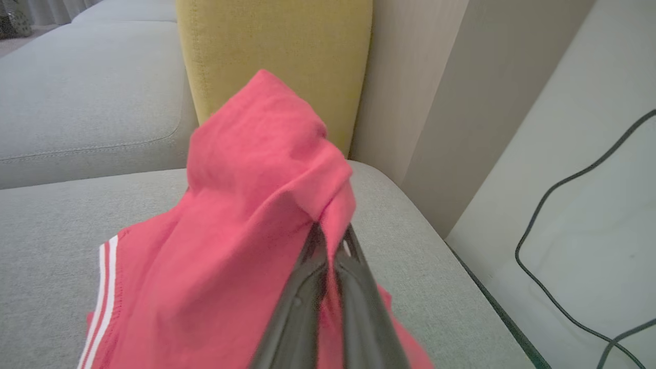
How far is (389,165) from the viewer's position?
1.582ft

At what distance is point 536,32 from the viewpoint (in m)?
0.34

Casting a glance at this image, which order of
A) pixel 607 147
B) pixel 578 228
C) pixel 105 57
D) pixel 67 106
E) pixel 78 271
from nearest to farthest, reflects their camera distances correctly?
1. pixel 78 271
2. pixel 607 147
3. pixel 578 228
4. pixel 67 106
5. pixel 105 57

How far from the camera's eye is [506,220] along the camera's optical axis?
51.9 centimetres

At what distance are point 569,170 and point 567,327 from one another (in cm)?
27.6

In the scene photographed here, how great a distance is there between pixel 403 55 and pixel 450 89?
9.7 centimetres

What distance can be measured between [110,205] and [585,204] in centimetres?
66.7

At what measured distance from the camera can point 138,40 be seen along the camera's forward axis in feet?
2.70

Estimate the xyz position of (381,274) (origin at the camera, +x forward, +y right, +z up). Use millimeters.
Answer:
(261, 55, -73)

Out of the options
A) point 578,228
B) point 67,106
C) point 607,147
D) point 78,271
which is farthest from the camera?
point 67,106

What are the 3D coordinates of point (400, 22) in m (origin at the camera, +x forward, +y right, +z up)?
(0.387, 0.112, 0.284)

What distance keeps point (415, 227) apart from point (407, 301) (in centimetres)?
11.8

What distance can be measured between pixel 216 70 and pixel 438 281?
419 millimetres

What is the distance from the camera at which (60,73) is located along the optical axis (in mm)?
567

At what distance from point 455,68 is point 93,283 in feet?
1.55

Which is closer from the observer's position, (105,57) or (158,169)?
(158,169)

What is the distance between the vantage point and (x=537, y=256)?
1.523 feet

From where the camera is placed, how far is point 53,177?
414 millimetres

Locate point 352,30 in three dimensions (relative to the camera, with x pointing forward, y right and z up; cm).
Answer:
(40.2, 4.0, 28.1)

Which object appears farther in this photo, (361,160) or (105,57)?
(105,57)

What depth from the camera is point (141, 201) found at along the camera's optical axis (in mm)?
294

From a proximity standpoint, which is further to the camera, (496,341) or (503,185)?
(503,185)

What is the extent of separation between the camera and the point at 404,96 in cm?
41.2
